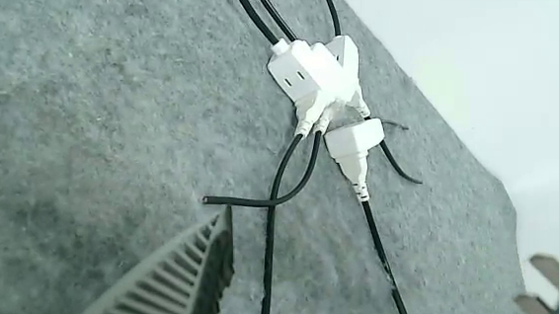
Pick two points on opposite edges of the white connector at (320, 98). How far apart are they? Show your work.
Physical size ≈ 5.8 cm
Edge pixels: (310, 47), (326, 128)
Size in the image = sqrt((326 - 310)^2 + (128 - 47)^2) = 83 px
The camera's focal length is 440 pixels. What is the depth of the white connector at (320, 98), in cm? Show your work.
Distance = focal length * physical size / size in the image = 440 * 5.8 / 83 = 30.7 cm
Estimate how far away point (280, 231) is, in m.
0.266
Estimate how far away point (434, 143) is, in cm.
53.3
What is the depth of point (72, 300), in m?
0.165
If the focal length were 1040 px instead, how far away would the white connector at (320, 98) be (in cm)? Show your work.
Distance = focal length * physical size / size in the image = 1040 * 5.8 / 83 = 72.7 cm
